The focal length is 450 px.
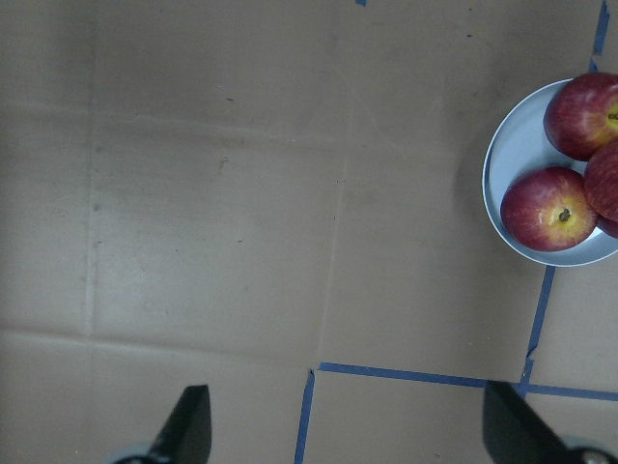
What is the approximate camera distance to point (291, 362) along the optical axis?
0.487 meters

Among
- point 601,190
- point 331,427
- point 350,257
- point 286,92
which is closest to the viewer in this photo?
point 601,190

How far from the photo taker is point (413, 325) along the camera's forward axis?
1.580ft

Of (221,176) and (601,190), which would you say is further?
(221,176)

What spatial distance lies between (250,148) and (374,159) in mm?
124

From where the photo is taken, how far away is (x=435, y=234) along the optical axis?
1.523 feet

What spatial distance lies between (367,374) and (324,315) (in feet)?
0.273

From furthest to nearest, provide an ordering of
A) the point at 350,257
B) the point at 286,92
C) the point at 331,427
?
the point at 331,427
the point at 350,257
the point at 286,92

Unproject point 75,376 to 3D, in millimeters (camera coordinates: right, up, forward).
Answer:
(-262, -162, 488)

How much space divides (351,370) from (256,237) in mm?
180

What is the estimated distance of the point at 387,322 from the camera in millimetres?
481

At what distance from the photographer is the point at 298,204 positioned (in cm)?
45.6

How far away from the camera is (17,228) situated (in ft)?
1.499

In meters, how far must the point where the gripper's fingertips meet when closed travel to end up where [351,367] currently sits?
0.343

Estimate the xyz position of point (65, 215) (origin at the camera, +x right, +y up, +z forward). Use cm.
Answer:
(-25.5, 1.4, 45.5)

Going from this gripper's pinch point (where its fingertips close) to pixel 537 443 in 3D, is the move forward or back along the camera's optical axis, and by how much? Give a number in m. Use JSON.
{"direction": "back", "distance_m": 0.049}

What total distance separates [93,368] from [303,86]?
375mm

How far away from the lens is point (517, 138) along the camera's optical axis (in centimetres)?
44.2

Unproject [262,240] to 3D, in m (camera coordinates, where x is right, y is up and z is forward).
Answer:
(-0.055, -0.012, 0.462)

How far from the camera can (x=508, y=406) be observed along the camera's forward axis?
0.418ft

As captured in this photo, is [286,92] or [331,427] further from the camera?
[331,427]

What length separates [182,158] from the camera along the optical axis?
446mm

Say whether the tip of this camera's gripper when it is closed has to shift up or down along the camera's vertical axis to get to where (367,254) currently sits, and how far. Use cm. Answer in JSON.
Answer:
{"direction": "up", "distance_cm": 3.3}

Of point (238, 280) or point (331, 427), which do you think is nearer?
point (238, 280)

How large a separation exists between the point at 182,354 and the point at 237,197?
182 mm

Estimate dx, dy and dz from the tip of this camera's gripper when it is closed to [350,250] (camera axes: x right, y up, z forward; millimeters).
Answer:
(26, 37, 306)

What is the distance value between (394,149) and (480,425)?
0.326 metres
